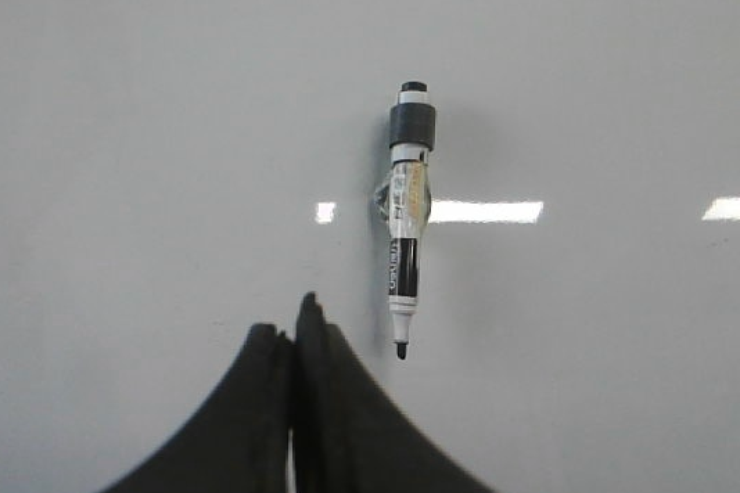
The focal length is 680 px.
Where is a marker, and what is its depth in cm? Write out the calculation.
Pixel: (406, 222)
Endpoints: (405, 358), (413, 82)
Span in pixels = √((413 − 405)² + (358 − 82)²) = 276 px
Physical span ≈ 13.5 cm
Depth = focal length × physical span ÷ span in pixels = 680 × 13.5 ÷ 276 = 33.3 cm
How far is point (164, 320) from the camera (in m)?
0.351
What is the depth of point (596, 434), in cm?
35.3
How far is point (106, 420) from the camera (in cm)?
34.7
